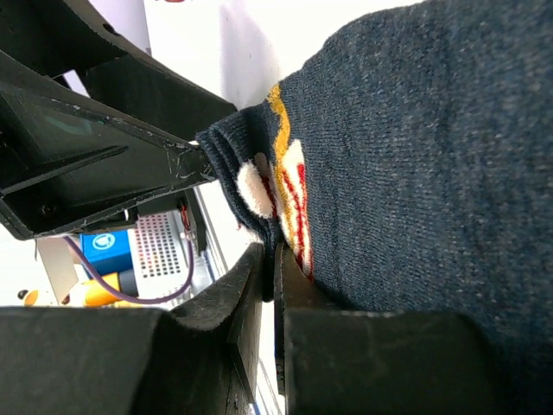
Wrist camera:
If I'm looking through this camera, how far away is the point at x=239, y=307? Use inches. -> 3.1
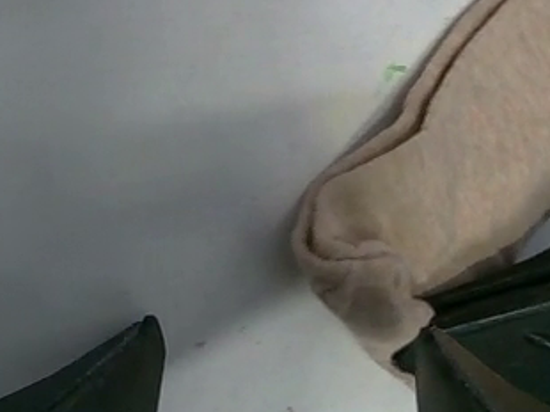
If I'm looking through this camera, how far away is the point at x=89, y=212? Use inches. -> 5.3
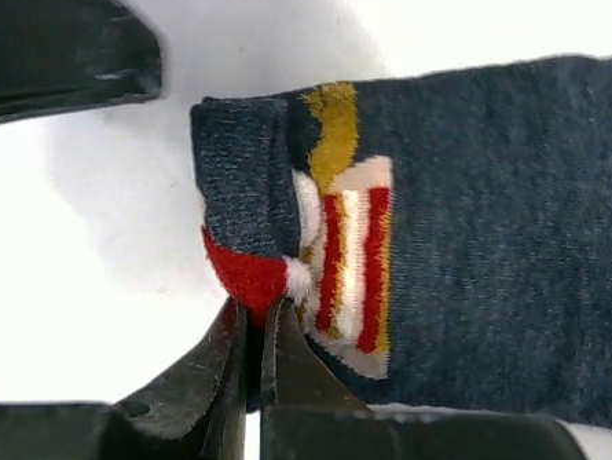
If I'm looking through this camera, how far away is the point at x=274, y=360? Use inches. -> 3.8
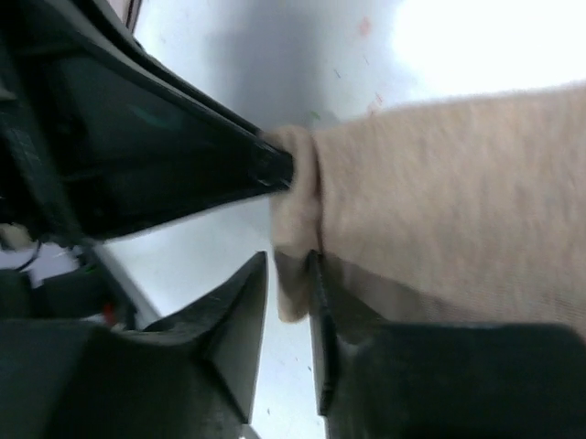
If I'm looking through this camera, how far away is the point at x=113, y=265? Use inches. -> 16.3
